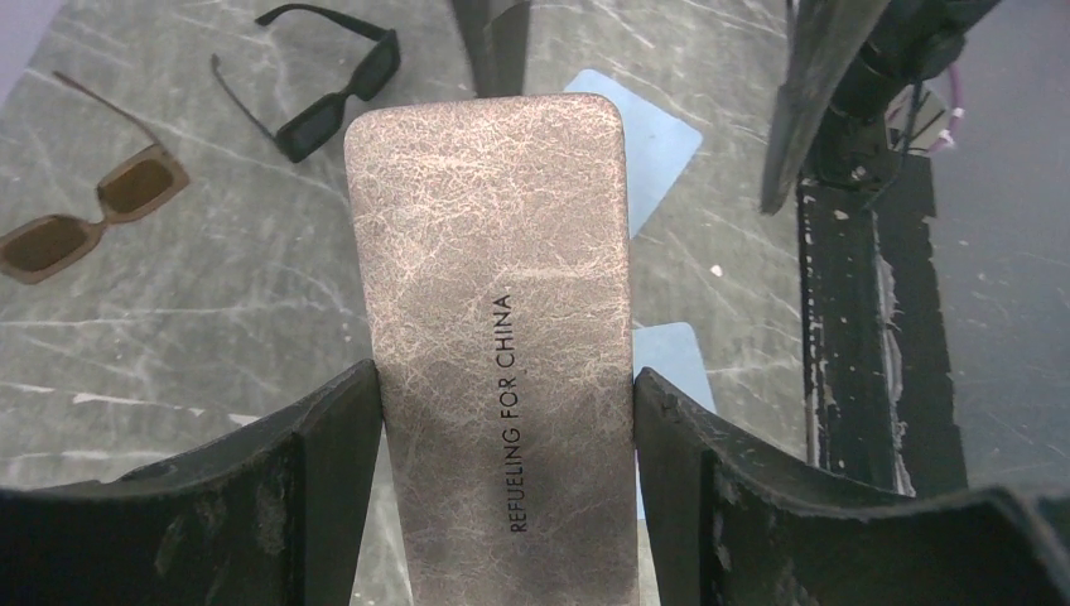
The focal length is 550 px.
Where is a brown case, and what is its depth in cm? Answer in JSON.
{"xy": [488, 176], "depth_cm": 12.5}
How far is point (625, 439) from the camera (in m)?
0.140
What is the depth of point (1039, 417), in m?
0.433
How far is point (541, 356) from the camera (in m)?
0.135
